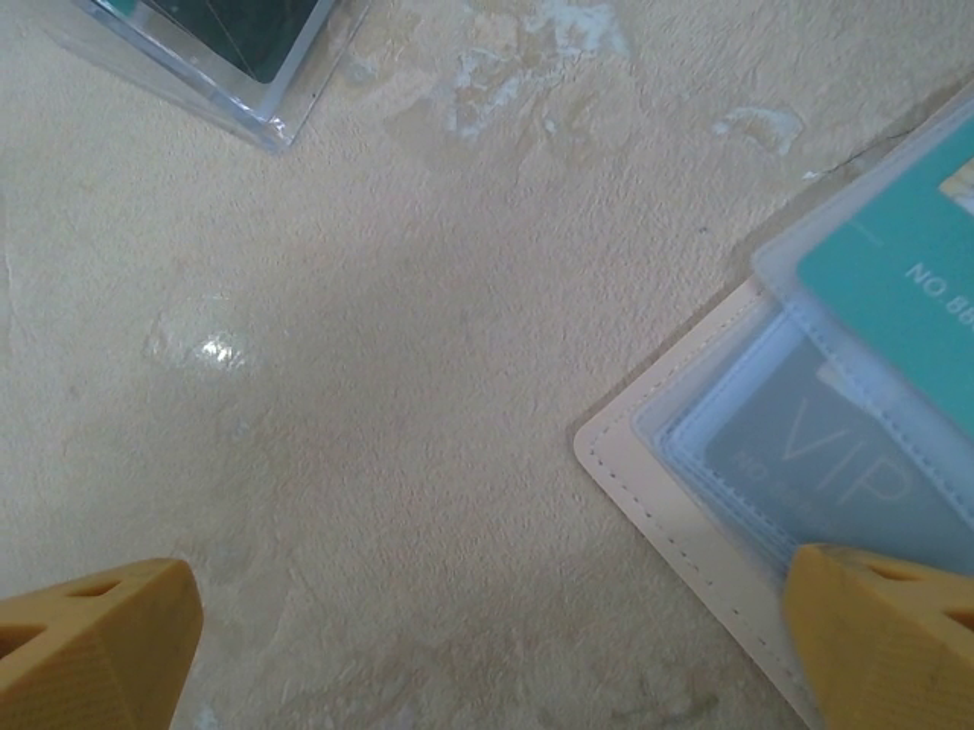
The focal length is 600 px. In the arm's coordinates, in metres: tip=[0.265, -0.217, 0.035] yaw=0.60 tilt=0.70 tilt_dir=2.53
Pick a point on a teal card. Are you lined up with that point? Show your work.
Teal card: pixel (894, 272)
Spot straight below the gripper: (516, 560)
Gap right in the image ≈ 0.065 m
Gap up in the image ≈ 0.047 m
Image right, in the arm's axes = (cos(yaw), sin(yaw)) = (cos(0.60), sin(0.60)) = (0.825, 0.565)
Image up, in the arm's axes = (-sin(yaw), cos(yaw)) = (-0.565, 0.825)
Move = gap right × image right + gap up × image up = 0.065 × (0.825, 0.565) + 0.047 × (-0.565, 0.825) = (0.027, 0.075) m
Target = tip + move = (0.265, -0.217) + (0.027, 0.075) = (0.292, -0.142) m
Distance to move = √(0.027² + 0.075²) = 0.080 m
Lined up (within 0.02 m)? 0.080 ≥ 0.02, so no
